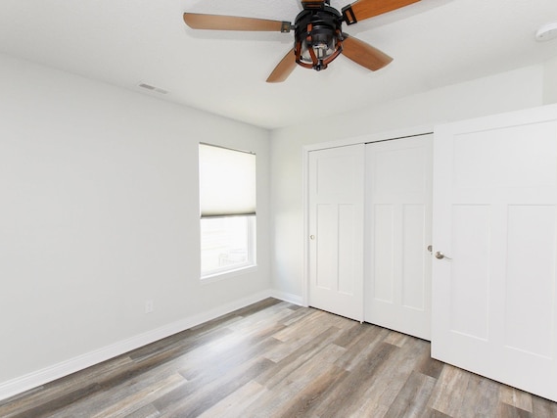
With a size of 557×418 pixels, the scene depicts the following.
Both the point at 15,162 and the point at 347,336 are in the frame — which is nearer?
the point at 15,162

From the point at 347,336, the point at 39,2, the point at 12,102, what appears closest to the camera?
the point at 39,2

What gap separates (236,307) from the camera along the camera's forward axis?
3.64 m

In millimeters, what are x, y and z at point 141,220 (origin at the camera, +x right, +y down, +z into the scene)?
(-1361, 117, 2803)

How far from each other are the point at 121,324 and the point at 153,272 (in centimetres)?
53

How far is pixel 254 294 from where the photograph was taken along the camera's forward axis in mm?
3897

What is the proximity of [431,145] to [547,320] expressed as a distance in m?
1.65

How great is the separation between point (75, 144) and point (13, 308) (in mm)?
1340

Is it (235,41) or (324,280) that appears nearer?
(235,41)

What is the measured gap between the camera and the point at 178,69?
2.26 metres

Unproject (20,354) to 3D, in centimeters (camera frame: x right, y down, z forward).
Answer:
(-194, 110, 215)

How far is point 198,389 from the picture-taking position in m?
2.11

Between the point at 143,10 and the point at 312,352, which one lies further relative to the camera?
the point at 312,352

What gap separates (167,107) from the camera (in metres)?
2.97

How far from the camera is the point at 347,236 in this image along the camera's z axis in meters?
3.31

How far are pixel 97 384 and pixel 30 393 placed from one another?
0.44 meters

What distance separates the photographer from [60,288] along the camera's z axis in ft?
7.63

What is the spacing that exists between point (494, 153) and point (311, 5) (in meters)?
1.78

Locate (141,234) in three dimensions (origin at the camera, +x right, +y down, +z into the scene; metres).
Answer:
(-1.36, 0.25, 2.80)

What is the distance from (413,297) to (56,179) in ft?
11.2

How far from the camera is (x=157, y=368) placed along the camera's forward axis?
239cm

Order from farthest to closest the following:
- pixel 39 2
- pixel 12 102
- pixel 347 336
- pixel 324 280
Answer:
pixel 324 280 → pixel 347 336 → pixel 12 102 → pixel 39 2

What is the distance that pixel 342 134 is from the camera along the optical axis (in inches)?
131
